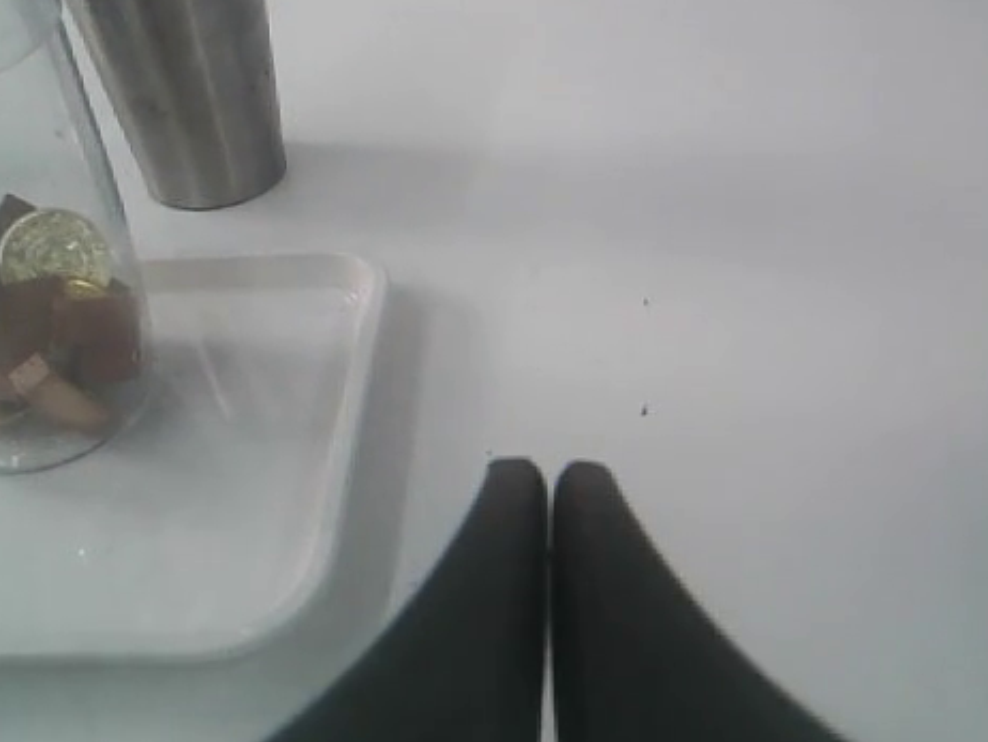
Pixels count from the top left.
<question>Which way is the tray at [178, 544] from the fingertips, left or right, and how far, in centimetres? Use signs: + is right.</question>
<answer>-10.7</answer>
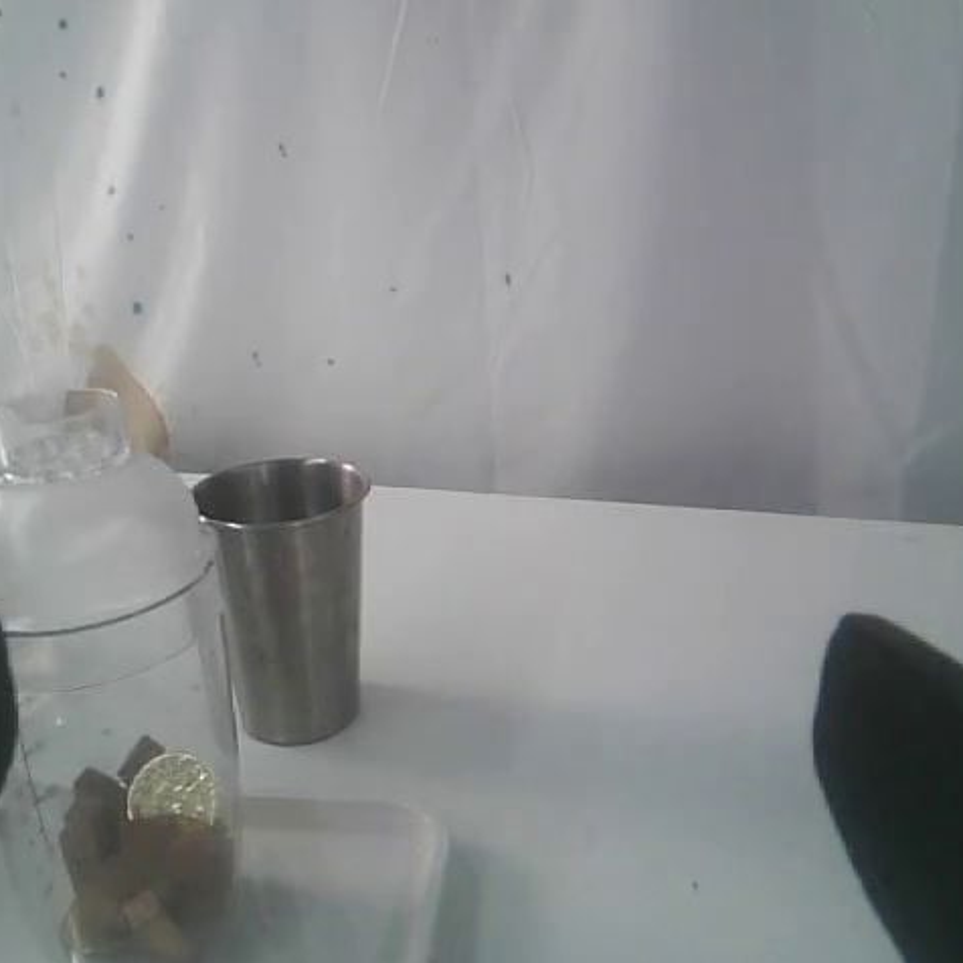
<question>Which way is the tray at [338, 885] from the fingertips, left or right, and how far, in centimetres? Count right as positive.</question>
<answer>-2.7</answer>
